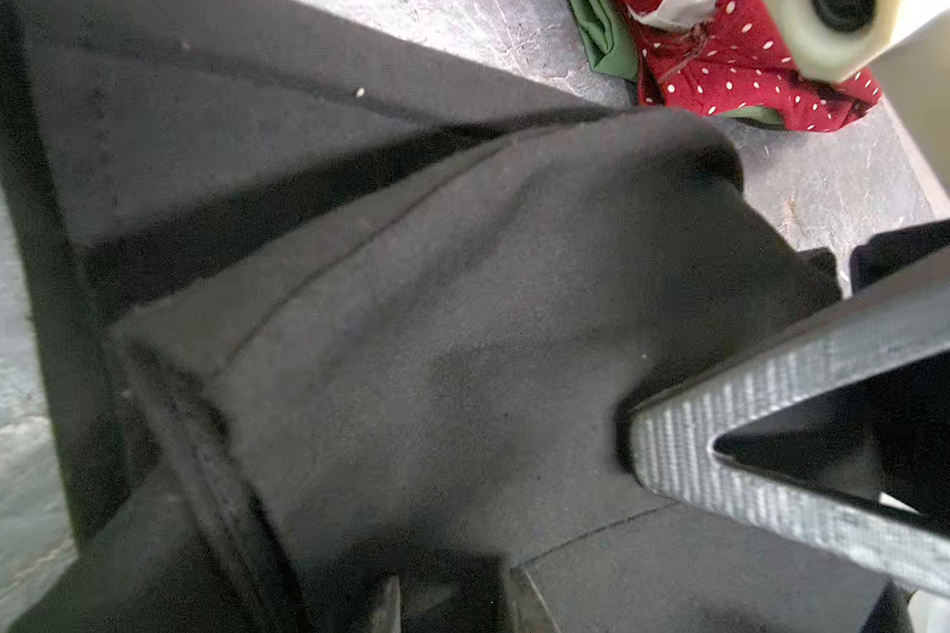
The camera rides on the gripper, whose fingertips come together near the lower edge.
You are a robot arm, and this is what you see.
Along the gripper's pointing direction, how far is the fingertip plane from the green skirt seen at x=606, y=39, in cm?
16.2cm
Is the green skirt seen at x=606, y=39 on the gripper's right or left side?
right
